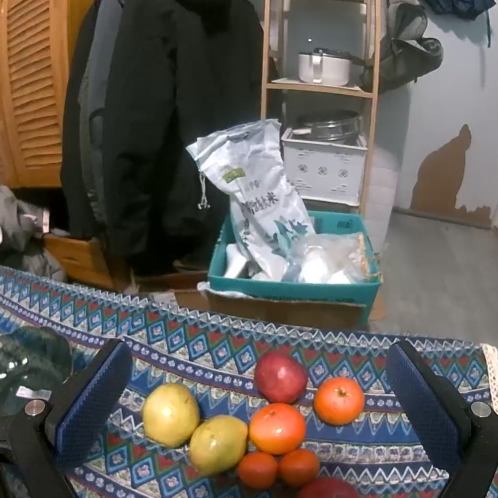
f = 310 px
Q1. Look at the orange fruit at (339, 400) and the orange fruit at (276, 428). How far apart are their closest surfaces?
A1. approx. 1.2 inches

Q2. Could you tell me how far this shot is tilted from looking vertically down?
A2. approx. 55°

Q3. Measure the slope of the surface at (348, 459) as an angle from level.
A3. approx. 0°

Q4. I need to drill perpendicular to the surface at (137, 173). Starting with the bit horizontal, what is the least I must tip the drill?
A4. approx. 12°

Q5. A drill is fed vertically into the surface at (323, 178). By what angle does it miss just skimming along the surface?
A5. approx. 0°

